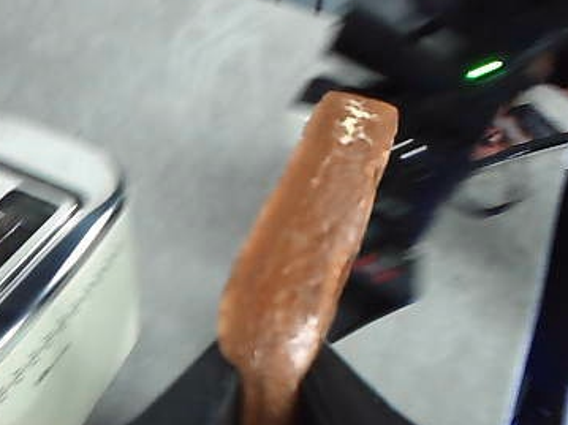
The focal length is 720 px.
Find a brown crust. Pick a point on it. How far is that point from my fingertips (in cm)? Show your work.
Where the fingertips would meet: at (267, 348), depth ≈ 13.3 cm
Brown crust: at (298, 283), depth ≈ 10.8 cm
Forward = object depth − fingertip depth = 10.8 − 13.3 = -2.5 cm
Right of the fingertips ≈ 0.5 cm
Down from the fingertips ≈ -1.5 cm
Distance = √(forward² + right² + down²) = √((-2.5)² + 0.5² + (-1.5)²) = 3.0 cm
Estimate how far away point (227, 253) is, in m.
0.676
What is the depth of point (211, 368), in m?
0.109
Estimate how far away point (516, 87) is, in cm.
35.0
